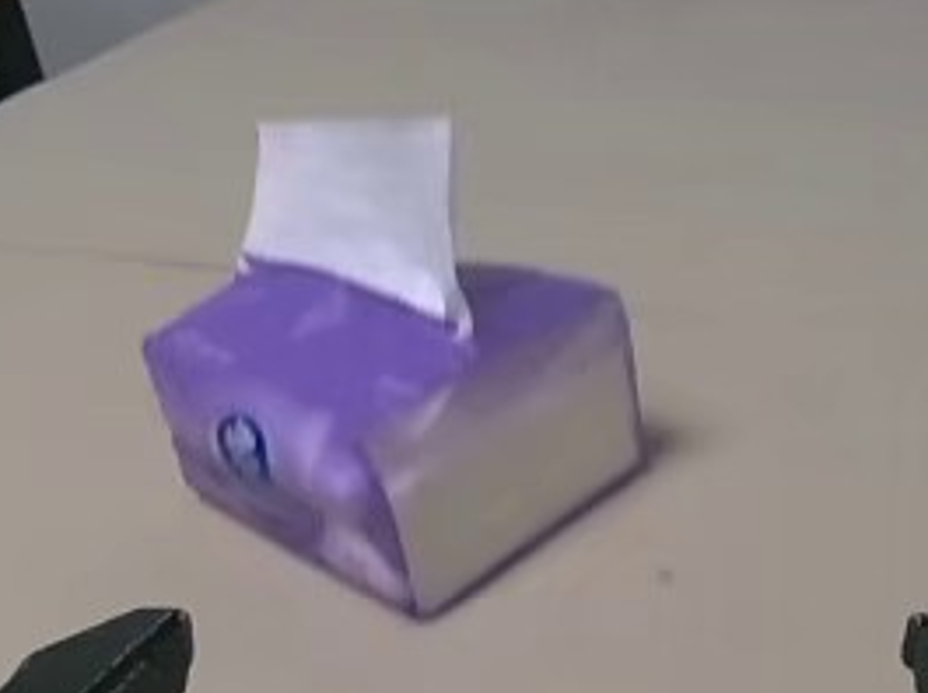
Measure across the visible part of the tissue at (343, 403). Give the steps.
Actual size ≈ 10.5 cm
Endpoints: (234, 513), (481, 265)
Apparent size = √((481 - 234)² + (513 - 265)²) = 350 px
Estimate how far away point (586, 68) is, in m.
0.795
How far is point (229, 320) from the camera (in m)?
0.421
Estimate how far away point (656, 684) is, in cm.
34.4
